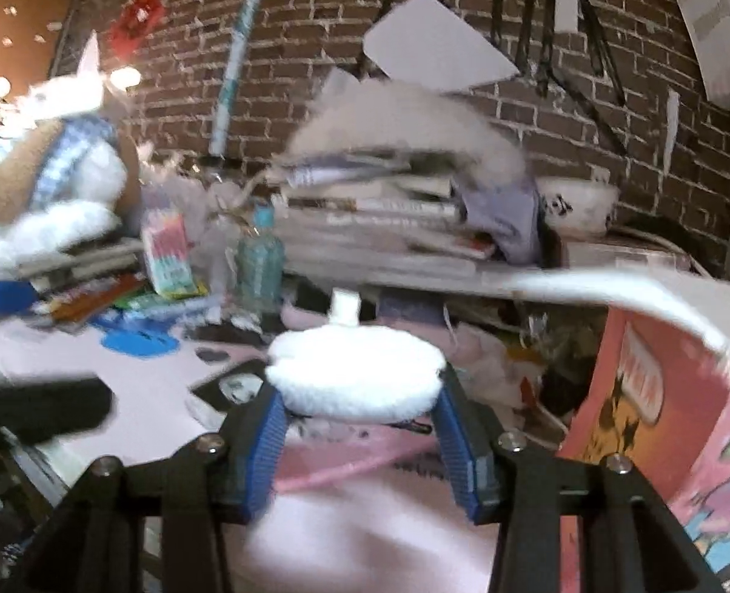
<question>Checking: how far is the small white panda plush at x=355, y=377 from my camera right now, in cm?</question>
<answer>10.5 centimeters.</answer>
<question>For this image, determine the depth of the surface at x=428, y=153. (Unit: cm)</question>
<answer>44.3 centimeters.</answer>
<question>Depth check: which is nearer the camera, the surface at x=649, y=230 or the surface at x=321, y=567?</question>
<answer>The surface at x=321, y=567.</answer>
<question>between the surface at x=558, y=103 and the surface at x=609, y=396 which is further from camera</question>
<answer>The surface at x=558, y=103.</answer>
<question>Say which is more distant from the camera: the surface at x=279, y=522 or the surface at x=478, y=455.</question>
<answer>The surface at x=279, y=522.</answer>
